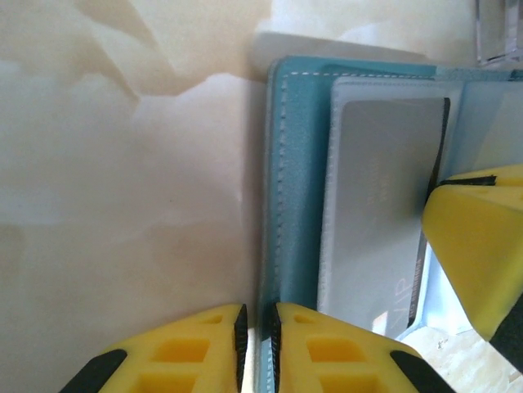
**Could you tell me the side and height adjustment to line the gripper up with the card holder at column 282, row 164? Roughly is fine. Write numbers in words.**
right six millimetres, up forty-four millimetres

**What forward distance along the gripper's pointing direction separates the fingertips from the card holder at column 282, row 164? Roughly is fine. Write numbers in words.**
seven millimetres

